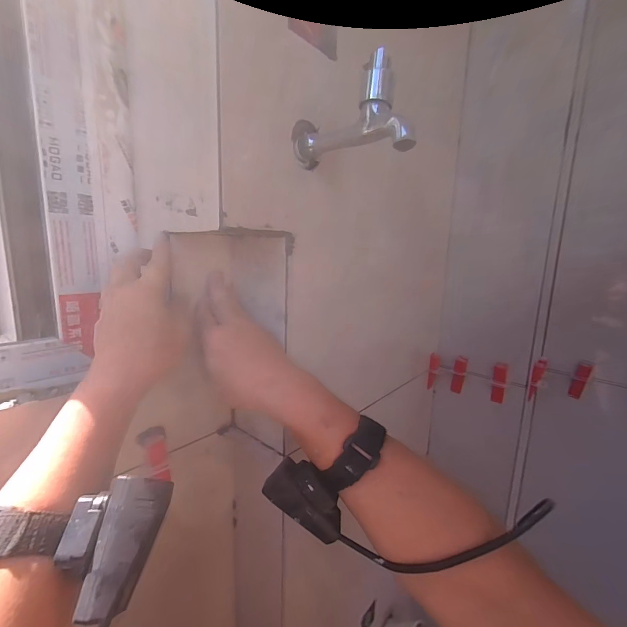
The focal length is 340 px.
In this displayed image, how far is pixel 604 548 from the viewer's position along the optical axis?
104.2 centimetres

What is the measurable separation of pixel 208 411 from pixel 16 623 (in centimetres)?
25.2

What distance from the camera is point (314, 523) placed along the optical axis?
0.892ft

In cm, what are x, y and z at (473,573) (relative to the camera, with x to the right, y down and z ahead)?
(10.7, 17.4, 22.4)

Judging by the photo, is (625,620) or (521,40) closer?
(521,40)

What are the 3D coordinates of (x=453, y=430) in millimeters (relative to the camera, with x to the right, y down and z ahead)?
(280, 234, 670)

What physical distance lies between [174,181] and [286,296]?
202mm

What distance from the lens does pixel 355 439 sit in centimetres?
27.0

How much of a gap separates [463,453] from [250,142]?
659 mm

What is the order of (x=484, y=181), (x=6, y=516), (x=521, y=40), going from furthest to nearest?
1. (x=484, y=181)
2. (x=521, y=40)
3. (x=6, y=516)

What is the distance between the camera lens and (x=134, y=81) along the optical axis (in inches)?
14.09

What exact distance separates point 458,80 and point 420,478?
65.3 cm

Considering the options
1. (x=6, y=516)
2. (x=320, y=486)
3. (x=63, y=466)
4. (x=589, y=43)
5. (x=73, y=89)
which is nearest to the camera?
(x=6, y=516)

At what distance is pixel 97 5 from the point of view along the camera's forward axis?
1.071 feet

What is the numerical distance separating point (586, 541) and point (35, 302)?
5.149ft

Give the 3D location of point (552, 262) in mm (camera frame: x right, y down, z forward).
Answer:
(437, -93, 613)

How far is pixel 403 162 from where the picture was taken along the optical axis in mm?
682

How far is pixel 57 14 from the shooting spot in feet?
1.015

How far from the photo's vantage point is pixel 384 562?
254 millimetres

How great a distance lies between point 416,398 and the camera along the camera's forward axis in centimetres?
70.8

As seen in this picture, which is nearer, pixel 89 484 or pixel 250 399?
pixel 89 484

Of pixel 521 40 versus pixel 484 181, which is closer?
pixel 521 40

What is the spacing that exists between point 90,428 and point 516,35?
728 mm
